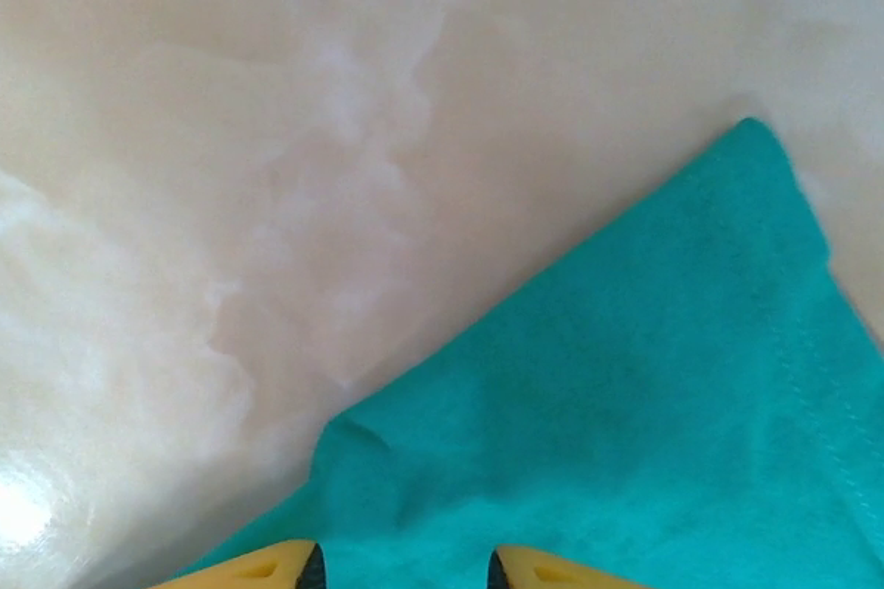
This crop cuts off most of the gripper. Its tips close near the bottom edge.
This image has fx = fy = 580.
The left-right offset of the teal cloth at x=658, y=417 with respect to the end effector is 4.6 cm right.
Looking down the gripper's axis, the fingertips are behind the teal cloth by 2.2 cm.
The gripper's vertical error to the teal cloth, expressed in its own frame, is 1.6 cm up.
